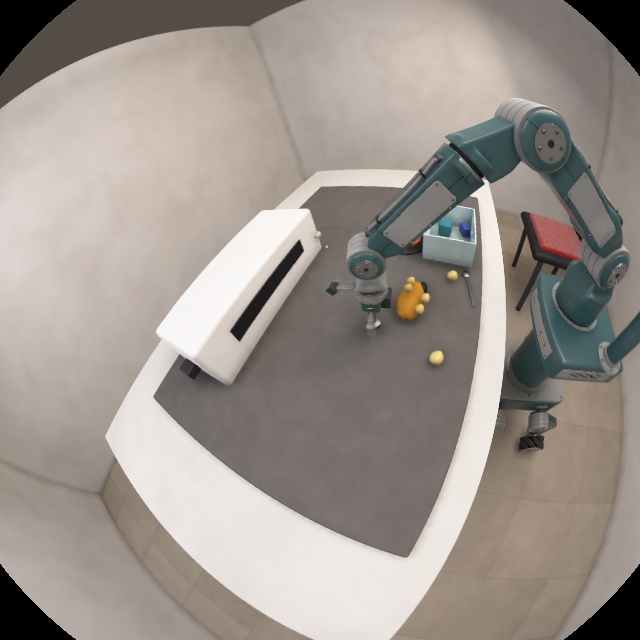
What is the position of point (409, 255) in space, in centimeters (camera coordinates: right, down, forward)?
(28.8, -20.7, 72.5)

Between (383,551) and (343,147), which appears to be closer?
(383,551)

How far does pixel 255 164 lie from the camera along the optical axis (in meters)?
2.060

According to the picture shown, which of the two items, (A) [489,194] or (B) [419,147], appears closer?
(A) [489,194]

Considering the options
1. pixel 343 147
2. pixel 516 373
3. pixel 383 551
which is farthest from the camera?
pixel 343 147

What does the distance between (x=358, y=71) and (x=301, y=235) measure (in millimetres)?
2201

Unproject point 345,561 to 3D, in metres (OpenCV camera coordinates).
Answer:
(0.050, 0.474, 0.305)

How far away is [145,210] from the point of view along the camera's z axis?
4.279ft

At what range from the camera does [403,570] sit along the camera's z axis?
0.870ft

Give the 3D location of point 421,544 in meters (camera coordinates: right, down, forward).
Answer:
(0.194, 0.430, 0.293)

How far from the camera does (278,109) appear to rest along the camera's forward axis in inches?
78.85

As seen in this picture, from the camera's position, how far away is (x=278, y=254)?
2.168 feet

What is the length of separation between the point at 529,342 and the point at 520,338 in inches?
33.17

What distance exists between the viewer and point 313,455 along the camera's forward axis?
1.484ft

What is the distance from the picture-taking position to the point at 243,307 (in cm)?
59.1

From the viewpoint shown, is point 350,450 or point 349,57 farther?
point 349,57

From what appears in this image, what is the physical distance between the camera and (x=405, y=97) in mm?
1461

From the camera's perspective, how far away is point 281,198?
2.552m

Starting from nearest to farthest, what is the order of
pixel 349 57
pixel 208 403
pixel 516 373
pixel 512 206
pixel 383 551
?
pixel 383 551
pixel 208 403
pixel 516 373
pixel 349 57
pixel 512 206

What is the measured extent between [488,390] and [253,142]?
8.756 feet

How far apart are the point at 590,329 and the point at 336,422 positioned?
27.05 inches

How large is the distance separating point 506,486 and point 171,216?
2734mm

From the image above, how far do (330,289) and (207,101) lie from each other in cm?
220.8
